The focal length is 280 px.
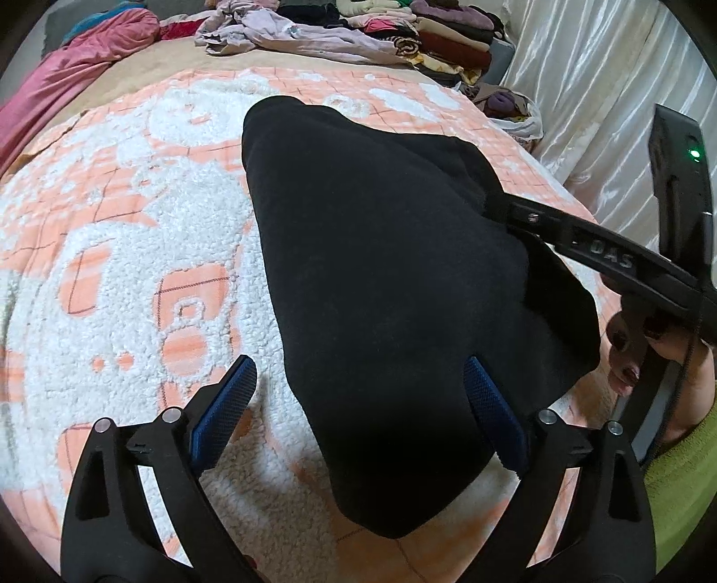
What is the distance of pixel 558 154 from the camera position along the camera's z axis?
1007 millimetres

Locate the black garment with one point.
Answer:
[381,292]

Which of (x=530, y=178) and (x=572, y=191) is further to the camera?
(x=572, y=191)

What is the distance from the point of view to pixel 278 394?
4.75 inches

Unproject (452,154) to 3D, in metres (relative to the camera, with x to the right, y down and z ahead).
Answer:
(0.075, -0.104, 0.192)

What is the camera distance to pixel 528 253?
5.45 inches

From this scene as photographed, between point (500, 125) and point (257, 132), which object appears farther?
point (500, 125)

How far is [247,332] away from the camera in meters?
0.134

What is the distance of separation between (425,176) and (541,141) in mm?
1519

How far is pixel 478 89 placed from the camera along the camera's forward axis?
1128mm

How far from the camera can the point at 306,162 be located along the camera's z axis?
127 mm

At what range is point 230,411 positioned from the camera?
0.274 feet

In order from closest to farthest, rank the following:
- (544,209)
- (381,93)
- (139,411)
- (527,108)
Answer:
(139,411)
(544,209)
(381,93)
(527,108)

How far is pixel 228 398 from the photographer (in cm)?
8.3

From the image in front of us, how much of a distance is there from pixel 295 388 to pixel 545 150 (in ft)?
5.187

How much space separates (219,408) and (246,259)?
102 mm

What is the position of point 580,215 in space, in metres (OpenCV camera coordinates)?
(0.369, -0.118, 0.335)

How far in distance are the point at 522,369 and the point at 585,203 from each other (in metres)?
1.579
